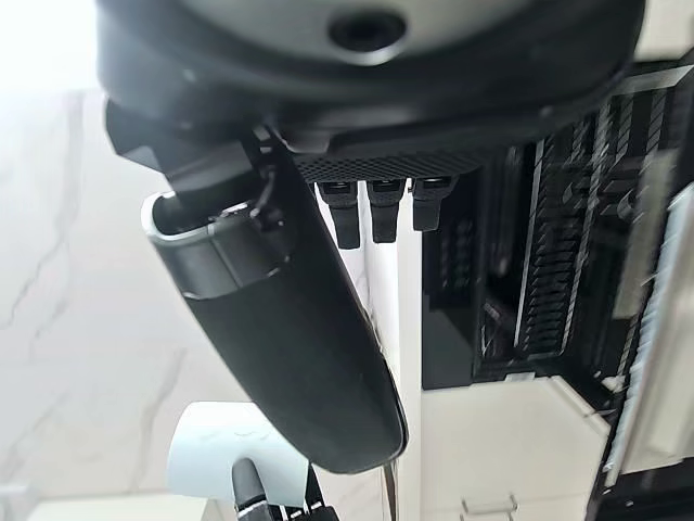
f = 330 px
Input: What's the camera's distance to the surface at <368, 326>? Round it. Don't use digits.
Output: eight centimetres
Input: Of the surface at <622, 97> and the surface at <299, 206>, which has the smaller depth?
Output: the surface at <299, 206>
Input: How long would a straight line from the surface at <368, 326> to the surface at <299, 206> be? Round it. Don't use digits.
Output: four centimetres
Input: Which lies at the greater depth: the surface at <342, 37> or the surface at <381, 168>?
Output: the surface at <381, 168>
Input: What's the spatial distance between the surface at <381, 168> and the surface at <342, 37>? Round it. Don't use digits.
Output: four centimetres
